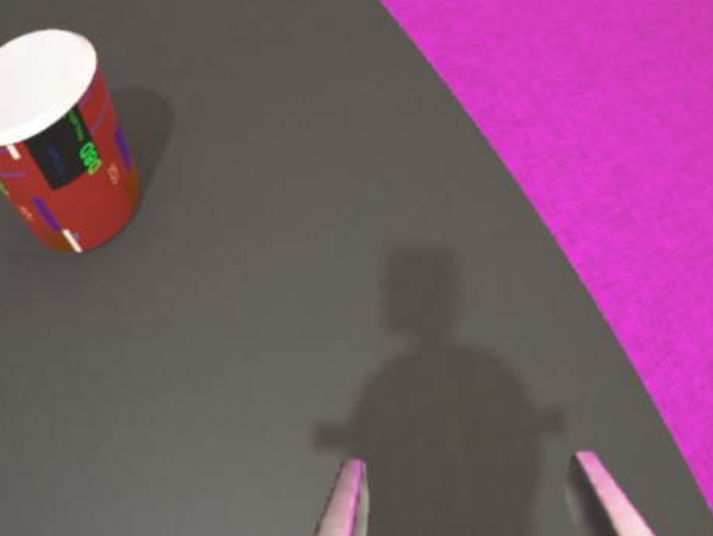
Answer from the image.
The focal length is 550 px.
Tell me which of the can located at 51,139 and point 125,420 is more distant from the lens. Point 125,420 is farther.
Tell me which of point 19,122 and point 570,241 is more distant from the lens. Point 570,241 is farther.
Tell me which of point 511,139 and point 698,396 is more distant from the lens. Point 511,139 is farther.
